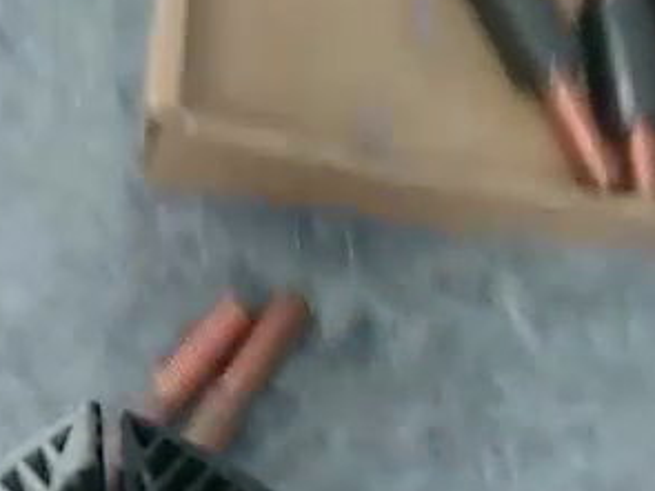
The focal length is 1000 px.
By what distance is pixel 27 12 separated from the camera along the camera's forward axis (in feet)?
0.769

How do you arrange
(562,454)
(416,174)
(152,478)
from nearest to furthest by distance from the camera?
(152,478), (416,174), (562,454)

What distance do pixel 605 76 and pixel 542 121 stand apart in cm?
1.7

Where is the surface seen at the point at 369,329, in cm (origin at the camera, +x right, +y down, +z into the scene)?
(0.9, 1.9, 22.7)

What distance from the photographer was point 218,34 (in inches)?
9.55

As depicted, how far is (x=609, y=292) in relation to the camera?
9.57 inches

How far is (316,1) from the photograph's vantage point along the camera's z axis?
0.827ft

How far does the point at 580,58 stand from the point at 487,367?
7.7cm

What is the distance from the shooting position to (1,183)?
0.220 m

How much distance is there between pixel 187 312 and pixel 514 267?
77 mm

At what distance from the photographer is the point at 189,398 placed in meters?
0.211

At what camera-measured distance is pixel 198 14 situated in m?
0.243

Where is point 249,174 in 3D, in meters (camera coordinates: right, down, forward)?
(-0.016, -0.015, 0.208)

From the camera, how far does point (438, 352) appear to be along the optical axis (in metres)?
0.229

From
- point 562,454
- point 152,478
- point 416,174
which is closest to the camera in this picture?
point 152,478

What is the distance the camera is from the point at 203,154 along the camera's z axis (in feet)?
0.649

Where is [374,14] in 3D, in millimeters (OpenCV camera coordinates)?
(11, -56, 254)

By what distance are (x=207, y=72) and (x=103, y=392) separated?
0.080 meters

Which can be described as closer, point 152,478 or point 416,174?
point 152,478

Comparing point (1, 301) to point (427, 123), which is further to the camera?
point (427, 123)

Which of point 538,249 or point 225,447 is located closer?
point 225,447

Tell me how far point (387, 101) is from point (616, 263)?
0.217 feet

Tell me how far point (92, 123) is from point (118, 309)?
0.045 meters
